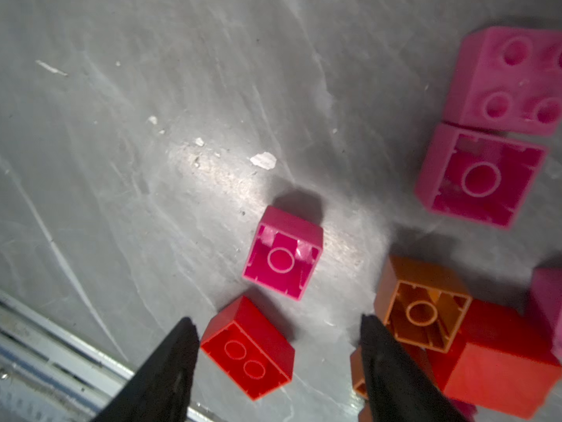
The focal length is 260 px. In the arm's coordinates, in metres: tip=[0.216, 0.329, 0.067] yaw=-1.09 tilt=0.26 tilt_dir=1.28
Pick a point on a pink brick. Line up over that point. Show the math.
Pink brick: pixel (517, 71)
Going straight down, the gripper lands at: (292, 268)
Gap right in the image: about 0.077 m
Gap up in the image: about 0.084 m
Image right, in the arm's axes = (cos(yaw), sin(yaw)) = (cos(-1.09), sin(-1.09)) = (0.462, -0.887)
Image up, in the arm's axes = (-sin(yaw), cos(yaw)) = (0.887, 0.462)
Move = gap right * image right + gap up * image up = 0.077 * (0.462, -0.887) + 0.084 * (0.887, 0.462) = (0.110, -0.029) m
New position = tip + move = (0.216, 0.329) + (0.110, -0.029) = (0.326, 0.300) m
Distance to move = sqrt(0.110^2 + (-0.029)^2) = 0.114 m
Lined up already (within 0.02 m)? 0.114 >= 0.02, so no
